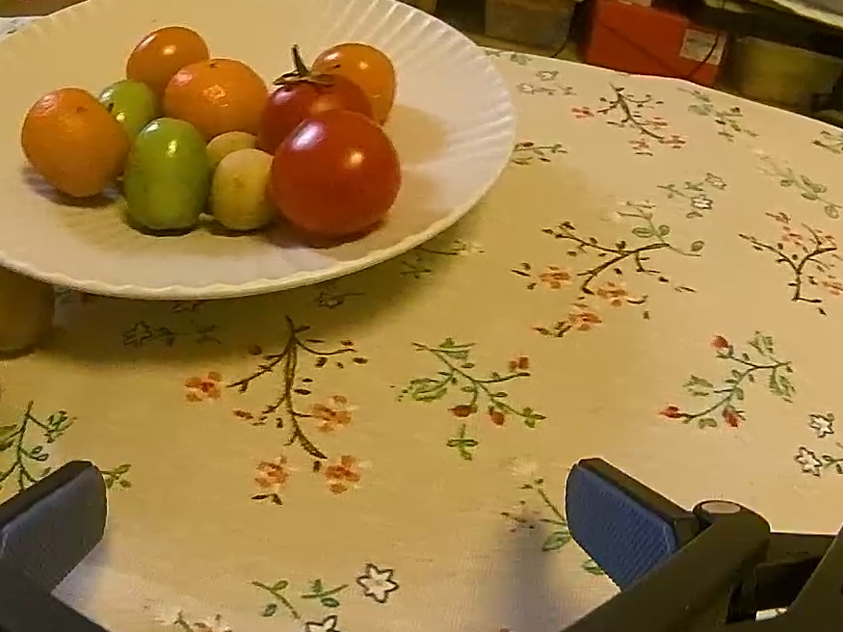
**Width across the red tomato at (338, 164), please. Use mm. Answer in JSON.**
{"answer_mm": 35}

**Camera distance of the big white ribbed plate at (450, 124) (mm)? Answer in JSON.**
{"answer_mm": 243}

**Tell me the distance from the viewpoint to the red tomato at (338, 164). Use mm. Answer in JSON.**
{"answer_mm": 186}

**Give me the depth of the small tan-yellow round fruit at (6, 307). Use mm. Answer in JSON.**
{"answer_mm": 197}

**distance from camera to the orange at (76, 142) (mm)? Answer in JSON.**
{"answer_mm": 210}

